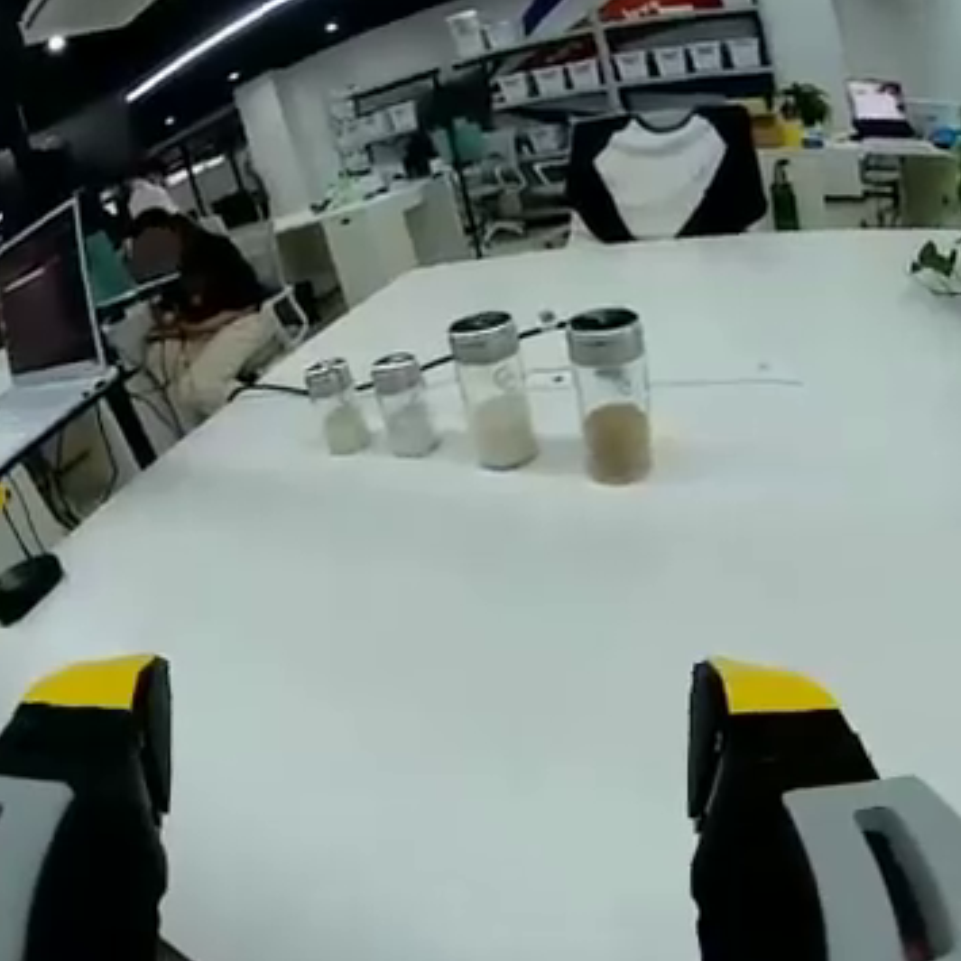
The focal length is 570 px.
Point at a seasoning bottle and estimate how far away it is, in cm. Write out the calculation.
Location: (480, 342)
Endpoints: (478, 315), (509, 467)
Size in the image = √((509 - 478)² + (467 - 315)²) = 155 px
True size ≈ 12.7 cm
Distance = focal length × true size / size in the image = 570 × 12.7 / 155 = 46.7 cm
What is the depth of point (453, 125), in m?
3.52
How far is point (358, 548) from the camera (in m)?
0.43
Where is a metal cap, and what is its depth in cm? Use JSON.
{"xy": [607, 337], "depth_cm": 37.0}
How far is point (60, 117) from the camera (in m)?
1.58
